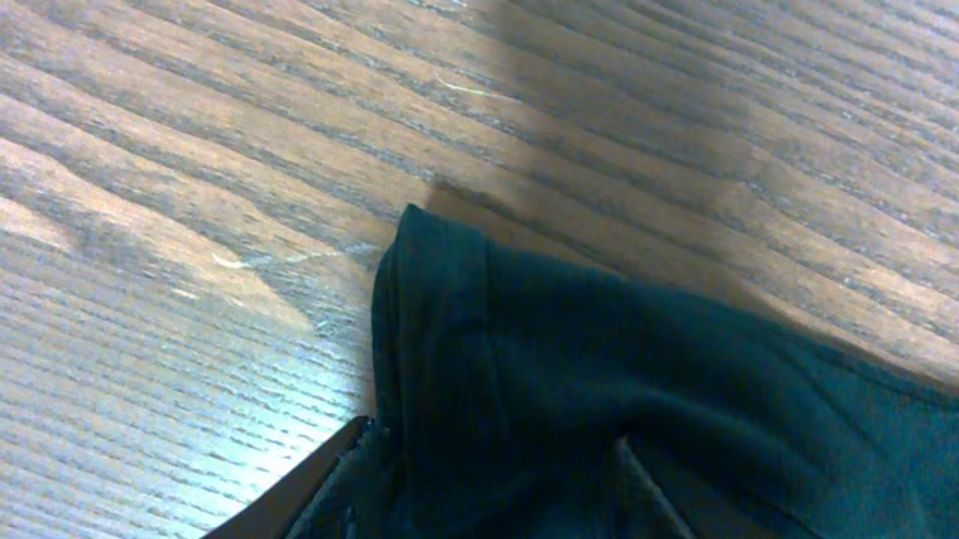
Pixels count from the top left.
fingertips—the garment at column 604, row 406 distance in meters?
0.035 meters
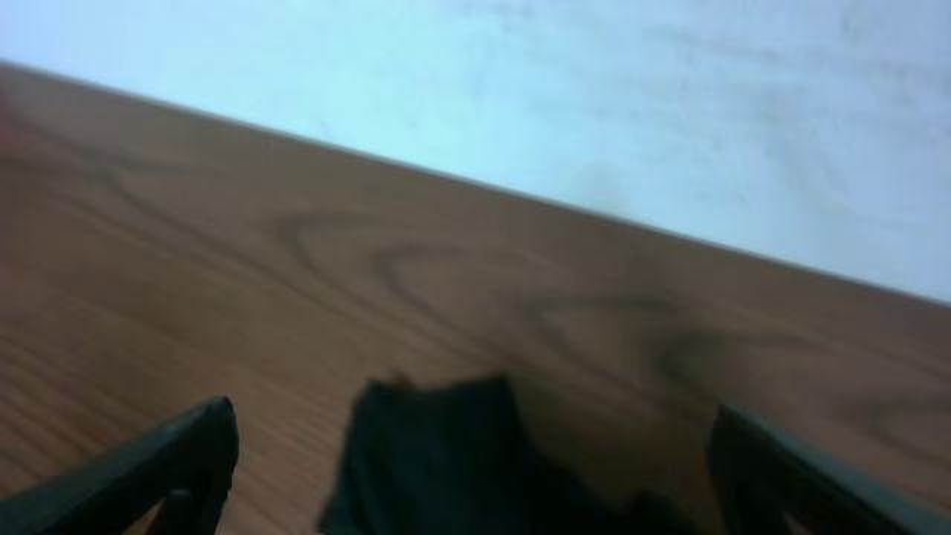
fingertips—the black fabric at column 448, row 474 distance in meters?
0.178 meters
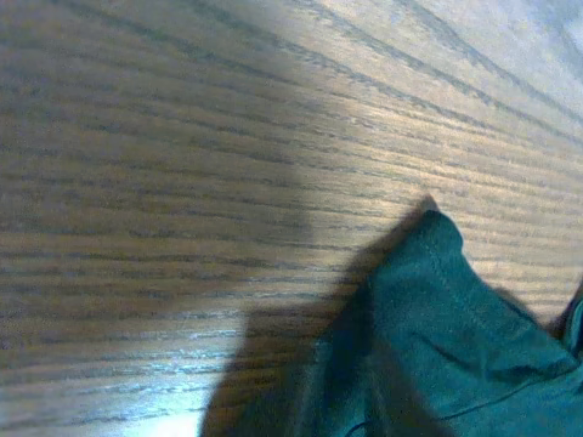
fingertips—the dark fabric at column 434, row 363 distance in meters?
0.063 meters
